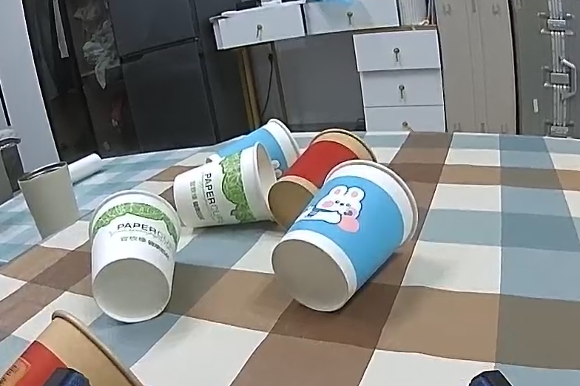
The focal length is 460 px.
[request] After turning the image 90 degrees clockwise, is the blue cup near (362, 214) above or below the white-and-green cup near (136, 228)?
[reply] below
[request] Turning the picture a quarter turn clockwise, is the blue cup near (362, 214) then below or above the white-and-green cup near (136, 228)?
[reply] below
